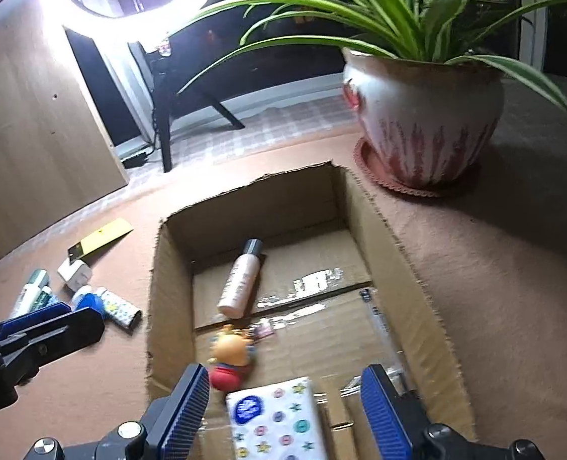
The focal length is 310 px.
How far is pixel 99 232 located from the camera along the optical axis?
0.388 metres

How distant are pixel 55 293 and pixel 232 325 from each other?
0.295 meters

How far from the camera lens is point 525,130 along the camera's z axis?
1.239ft

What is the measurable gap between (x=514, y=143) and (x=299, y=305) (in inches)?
15.72

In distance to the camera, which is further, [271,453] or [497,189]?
[497,189]

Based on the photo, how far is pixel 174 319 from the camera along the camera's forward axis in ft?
0.741

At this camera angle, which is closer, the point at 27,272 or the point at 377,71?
the point at 377,71

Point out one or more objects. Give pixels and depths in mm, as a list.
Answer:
- tissue pack [280,441]: 144 mm
- cardboard box [420,293]: 167 mm

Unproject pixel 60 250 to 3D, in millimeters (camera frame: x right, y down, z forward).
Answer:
(-360, 15, 411)

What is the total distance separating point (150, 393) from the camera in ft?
0.511

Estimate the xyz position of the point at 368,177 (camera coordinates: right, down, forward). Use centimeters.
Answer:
(9.5, -6.2, 34.0)

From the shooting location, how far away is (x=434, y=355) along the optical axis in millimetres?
153

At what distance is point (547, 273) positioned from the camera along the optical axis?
212 millimetres

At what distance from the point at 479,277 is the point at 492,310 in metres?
0.033

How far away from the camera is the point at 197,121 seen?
22.51 inches

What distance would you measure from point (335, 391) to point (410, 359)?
0.185 feet

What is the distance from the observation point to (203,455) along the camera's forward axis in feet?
0.556

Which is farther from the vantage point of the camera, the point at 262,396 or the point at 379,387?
the point at 262,396
